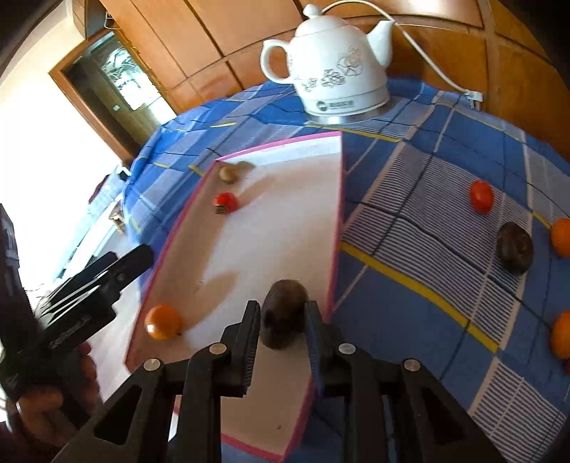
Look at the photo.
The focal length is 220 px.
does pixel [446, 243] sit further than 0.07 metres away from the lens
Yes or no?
Yes

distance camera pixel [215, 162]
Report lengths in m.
Approximately 0.294 metres

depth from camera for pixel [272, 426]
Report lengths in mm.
Approximately 117 millimetres

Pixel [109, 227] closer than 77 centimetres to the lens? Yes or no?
No

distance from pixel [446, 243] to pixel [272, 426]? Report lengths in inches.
Approximately 7.5 inches

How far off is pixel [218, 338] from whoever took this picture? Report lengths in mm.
Approximately 172 millimetres

